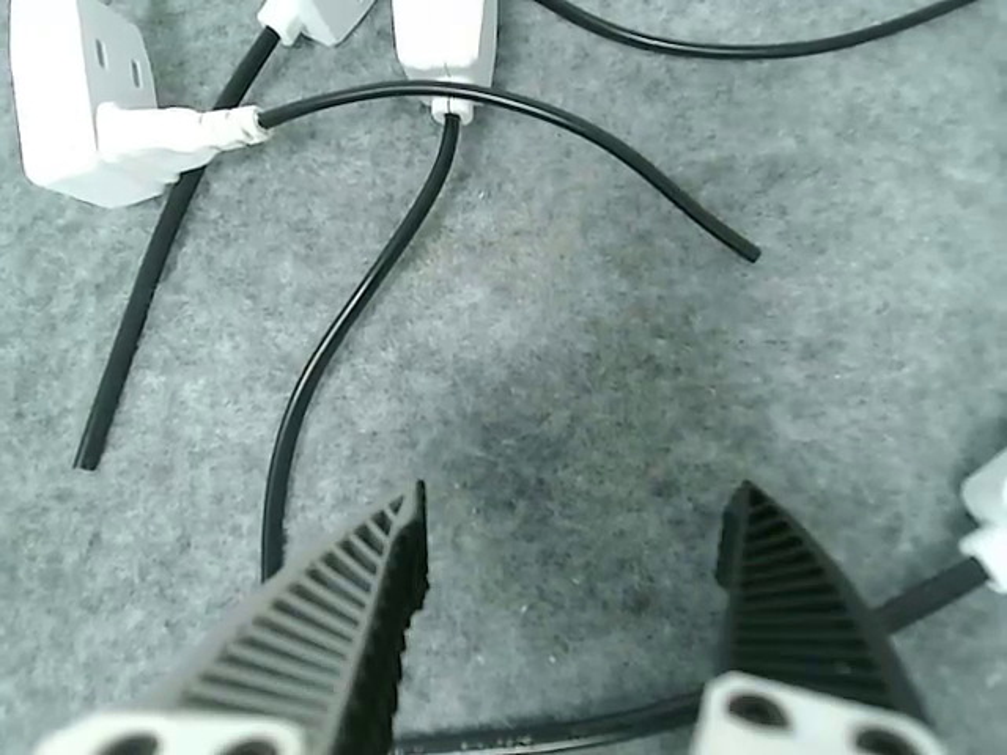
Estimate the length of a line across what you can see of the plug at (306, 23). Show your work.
Physical size ≈ 2.7 cm
Opposite edges: (260, 23), (359, 23)
Size in pixels = 359 - 260 = 99 px
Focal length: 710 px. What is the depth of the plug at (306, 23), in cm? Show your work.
Depth = focal length × physical size / size in pixels = 710 × 2.7 / 99 = 19.4 cm
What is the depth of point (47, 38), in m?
0.170
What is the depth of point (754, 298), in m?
0.167
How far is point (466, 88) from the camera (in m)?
0.160
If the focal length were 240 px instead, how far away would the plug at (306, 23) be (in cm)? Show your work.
Depth = focal length × physical size / size in pixels = 240 × 2.7 / 99 = 6.5 cm
